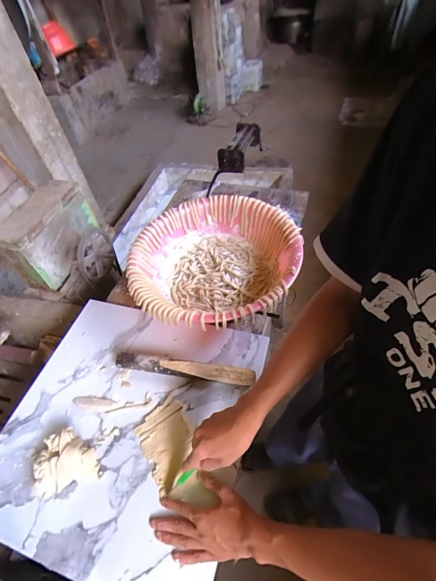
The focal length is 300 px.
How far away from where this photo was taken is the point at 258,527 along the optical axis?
41.9cm

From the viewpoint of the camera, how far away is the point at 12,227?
0.98 meters

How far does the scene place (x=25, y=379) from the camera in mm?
1153

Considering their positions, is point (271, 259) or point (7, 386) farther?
point (7, 386)

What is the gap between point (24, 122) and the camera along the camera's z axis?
155.0 centimetres

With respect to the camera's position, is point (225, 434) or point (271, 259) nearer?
point (225, 434)

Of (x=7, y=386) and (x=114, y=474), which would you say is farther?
(x=7, y=386)

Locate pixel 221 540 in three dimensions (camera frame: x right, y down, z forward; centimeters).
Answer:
(0.6, 37.0, 44.6)

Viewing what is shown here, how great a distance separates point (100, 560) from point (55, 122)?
200.6 cm

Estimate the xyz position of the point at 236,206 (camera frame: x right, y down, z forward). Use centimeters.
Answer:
(5.1, -23.9, 85.5)

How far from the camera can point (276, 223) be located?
79.2 centimetres

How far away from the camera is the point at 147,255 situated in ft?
2.64

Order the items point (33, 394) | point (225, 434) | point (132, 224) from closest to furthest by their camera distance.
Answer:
point (225, 434) → point (33, 394) → point (132, 224)

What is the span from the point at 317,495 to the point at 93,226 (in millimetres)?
1314

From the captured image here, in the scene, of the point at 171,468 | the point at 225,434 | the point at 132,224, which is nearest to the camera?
the point at 225,434

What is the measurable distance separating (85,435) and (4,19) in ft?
5.63

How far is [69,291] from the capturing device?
1123mm

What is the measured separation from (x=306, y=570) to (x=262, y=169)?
2.32m

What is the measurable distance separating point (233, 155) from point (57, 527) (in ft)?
2.80

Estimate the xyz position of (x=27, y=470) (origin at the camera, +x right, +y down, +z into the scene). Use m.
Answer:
(-0.371, 0.351, 0.587)

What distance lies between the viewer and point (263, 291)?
77.6 centimetres

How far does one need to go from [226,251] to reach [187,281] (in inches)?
5.74

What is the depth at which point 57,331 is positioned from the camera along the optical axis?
1173mm
